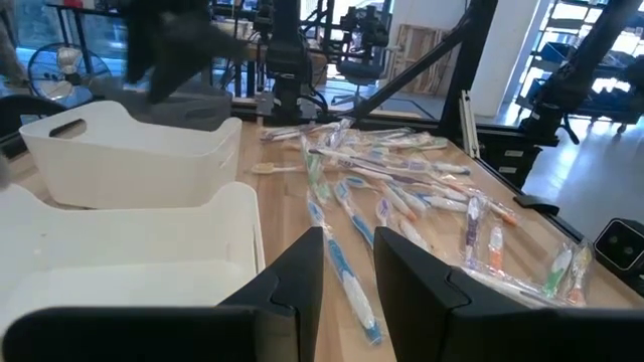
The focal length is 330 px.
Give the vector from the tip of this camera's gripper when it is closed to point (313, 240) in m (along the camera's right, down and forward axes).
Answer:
(-0.013, -0.003, -0.019)

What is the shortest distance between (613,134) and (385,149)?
5185 millimetres

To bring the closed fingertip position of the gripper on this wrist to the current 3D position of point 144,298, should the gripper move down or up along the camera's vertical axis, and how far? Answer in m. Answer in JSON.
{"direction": "down", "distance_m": 0.070}

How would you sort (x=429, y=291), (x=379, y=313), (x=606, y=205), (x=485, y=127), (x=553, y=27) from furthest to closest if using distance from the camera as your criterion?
(x=553, y=27)
(x=606, y=205)
(x=485, y=127)
(x=379, y=313)
(x=429, y=291)

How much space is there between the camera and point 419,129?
2.382 feet

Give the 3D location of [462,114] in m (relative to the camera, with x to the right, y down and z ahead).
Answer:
(0.289, -0.146, 0.678)

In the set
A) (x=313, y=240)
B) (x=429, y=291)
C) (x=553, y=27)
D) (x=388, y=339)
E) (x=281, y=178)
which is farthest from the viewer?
(x=553, y=27)

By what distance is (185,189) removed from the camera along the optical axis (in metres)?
0.324

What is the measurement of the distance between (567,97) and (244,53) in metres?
0.733

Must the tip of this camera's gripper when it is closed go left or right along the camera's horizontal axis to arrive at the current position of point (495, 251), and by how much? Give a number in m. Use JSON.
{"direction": "right", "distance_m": 0.179}

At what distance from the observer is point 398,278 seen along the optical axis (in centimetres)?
8.1

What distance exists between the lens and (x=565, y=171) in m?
3.001

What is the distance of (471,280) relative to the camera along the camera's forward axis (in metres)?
0.069

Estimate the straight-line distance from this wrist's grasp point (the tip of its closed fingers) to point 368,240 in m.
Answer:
0.248

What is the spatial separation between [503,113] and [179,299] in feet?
13.946

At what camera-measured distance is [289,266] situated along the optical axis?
0.242 feet

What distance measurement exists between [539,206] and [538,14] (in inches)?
156.36

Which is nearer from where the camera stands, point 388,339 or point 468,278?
point 468,278

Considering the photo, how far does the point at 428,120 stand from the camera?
747 mm

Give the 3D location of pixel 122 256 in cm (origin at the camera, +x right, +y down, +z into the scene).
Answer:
(-17.1, 6.2, 27.4)

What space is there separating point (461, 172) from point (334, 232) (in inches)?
12.01

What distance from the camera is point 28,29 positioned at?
136.09 inches

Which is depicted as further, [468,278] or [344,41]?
[344,41]

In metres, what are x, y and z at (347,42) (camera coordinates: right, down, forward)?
(0.160, -0.962, 2.211)

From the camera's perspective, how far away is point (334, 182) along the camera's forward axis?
0.469m

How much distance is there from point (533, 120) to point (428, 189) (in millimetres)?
488
